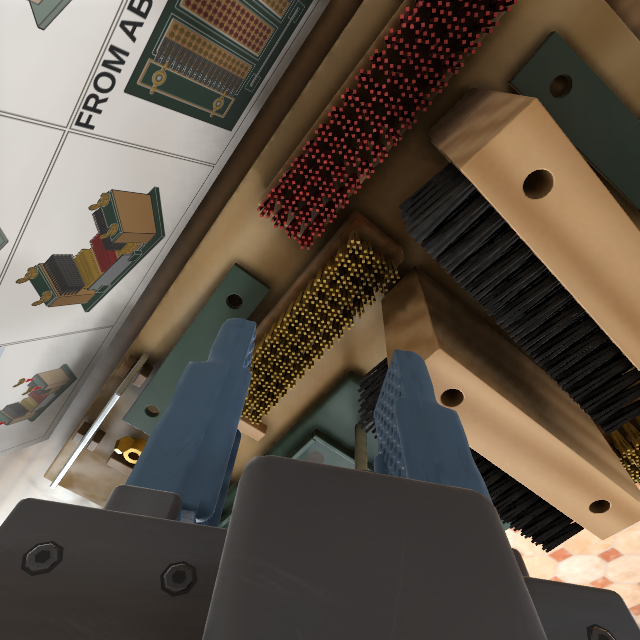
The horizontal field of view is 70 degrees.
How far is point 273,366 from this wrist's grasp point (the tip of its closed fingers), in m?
0.131

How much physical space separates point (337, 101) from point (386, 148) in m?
0.032

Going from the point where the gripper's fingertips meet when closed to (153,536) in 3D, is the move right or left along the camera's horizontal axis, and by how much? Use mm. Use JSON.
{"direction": "left", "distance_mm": 23}

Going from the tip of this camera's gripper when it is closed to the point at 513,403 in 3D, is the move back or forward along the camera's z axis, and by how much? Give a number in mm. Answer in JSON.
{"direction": "forward", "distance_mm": 44}

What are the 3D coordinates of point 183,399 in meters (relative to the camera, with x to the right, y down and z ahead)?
(-0.032, 0.019, 0.107)

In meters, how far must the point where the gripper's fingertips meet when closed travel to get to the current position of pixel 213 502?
0.076

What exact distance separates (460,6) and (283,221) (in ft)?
0.390

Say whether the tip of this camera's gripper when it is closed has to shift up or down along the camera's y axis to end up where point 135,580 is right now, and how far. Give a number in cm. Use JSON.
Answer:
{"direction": "down", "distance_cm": 1.7}

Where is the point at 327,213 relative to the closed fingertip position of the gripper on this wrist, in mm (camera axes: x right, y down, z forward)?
(4, -68, 61)

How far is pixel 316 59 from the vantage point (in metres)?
0.235

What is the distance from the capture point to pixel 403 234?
25.9cm

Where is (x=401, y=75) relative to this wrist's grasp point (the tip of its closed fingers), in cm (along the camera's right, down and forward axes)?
(3.4, -11.8, 3.0)

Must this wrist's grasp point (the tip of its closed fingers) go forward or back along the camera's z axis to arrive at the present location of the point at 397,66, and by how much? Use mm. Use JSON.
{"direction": "forward", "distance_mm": 28}

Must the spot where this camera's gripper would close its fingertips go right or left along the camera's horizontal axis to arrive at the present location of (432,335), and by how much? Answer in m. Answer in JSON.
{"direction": "right", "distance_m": 0.050}

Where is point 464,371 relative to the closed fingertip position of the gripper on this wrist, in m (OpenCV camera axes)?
(0.062, 0.005, 0.036)

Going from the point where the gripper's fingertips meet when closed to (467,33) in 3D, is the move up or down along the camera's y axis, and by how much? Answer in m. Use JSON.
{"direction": "up", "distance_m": 0.140}

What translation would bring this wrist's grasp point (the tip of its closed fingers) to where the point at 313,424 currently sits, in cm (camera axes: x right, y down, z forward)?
(-0.4, 5.6, 16.2)

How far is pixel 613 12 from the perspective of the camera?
0.203 metres

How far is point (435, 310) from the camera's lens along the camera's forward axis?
0.741 feet

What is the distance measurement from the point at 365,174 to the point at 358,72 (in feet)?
0.148
